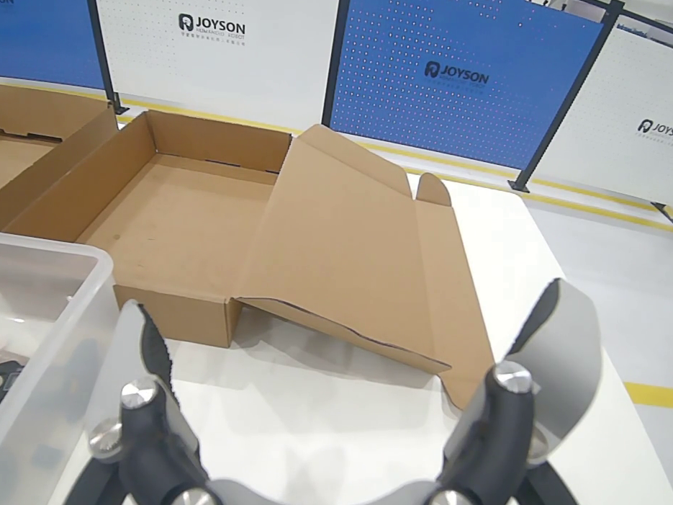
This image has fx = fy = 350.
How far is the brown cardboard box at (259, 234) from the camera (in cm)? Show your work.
Real size ≈ 48.1 cm
Edge pixels: (53, 185), (473, 286)
Size in pixels = √((473 - 53)² + (286 - 185)²) = 432 px
Distance from the camera = focal length × real size / size in pixels = 350 × 48.1 / 432 = 39.0 cm
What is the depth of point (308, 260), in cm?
32.6
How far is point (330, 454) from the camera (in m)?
0.268
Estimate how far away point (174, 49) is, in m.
2.118
